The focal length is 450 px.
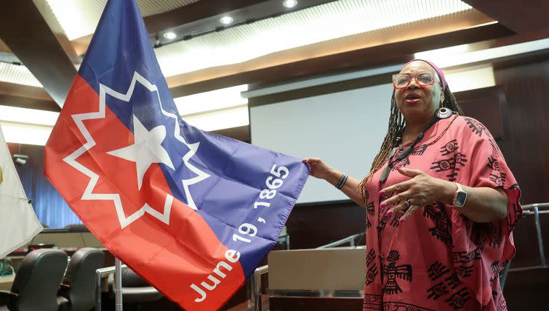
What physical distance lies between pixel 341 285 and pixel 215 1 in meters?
3.50

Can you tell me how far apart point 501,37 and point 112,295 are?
4968 mm

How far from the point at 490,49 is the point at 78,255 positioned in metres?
5.16

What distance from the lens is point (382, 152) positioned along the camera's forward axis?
1.48 m

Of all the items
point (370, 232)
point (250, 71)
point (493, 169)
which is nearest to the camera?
point (493, 169)

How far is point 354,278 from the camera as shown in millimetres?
1975

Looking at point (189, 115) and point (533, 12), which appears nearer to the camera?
point (533, 12)

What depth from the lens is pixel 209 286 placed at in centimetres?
134

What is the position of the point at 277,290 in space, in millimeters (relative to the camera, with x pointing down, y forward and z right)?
(645, 2144, 16)

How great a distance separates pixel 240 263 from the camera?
1393 millimetres

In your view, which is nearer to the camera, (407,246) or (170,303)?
(407,246)

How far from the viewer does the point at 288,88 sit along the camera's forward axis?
21.5 feet

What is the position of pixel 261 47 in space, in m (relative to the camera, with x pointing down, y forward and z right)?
(-1.47, 6.04, -0.18)

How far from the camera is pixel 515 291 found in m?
4.76

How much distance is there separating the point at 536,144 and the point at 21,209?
583cm

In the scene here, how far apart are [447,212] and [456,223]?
0.05 metres

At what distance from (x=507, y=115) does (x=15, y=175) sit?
5756 mm

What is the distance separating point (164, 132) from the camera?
5.33 ft

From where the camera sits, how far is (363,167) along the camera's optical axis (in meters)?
6.01

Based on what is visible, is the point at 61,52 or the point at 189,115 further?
the point at 189,115

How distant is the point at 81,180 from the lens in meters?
1.45

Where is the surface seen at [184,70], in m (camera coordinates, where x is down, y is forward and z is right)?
(-1.27, 6.71, -1.35)

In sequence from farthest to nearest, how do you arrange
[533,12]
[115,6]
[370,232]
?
[533,12] → [115,6] → [370,232]
